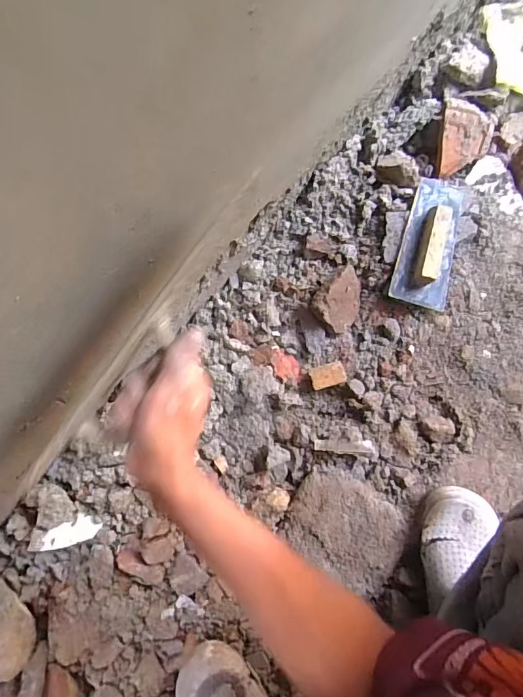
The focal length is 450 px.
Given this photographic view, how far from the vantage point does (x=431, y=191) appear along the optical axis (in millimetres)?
645

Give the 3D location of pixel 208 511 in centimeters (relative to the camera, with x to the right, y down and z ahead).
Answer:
(-4.0, 12.4, 33.9)

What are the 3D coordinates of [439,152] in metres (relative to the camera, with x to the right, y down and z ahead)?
(0.272, -0.299, 0.682)

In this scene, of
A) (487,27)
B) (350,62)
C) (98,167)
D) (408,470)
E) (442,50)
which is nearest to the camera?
(98,167)

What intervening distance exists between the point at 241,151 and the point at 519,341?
473 mm

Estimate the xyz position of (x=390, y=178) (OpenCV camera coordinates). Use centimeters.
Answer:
(18.6, -24.4, 64.3)

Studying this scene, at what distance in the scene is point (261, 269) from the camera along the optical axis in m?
0.66

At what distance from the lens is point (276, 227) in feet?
2.15

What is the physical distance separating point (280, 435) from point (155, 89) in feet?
1.49

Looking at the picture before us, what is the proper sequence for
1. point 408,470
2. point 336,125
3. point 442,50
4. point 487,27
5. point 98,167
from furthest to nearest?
point 487,27
point 442,50
point 408,470
point 336,125
point 98,167

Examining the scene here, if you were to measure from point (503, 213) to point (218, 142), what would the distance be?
1.661ft

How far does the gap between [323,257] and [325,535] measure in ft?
1.28

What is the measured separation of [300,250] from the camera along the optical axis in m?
0.67

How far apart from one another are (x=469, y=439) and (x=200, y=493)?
42.2 centimetres

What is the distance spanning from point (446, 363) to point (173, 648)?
0.54m

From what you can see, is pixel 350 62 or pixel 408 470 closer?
pixel 350 62

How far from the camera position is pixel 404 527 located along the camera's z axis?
0.57m

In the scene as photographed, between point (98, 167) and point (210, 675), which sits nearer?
point (98, 167)

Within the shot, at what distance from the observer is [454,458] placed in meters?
0.60

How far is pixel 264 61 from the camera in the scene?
0.33m

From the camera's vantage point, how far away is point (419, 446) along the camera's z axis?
0.60m

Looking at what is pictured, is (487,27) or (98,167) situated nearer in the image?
(98,167)

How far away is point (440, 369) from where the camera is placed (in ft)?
2.08
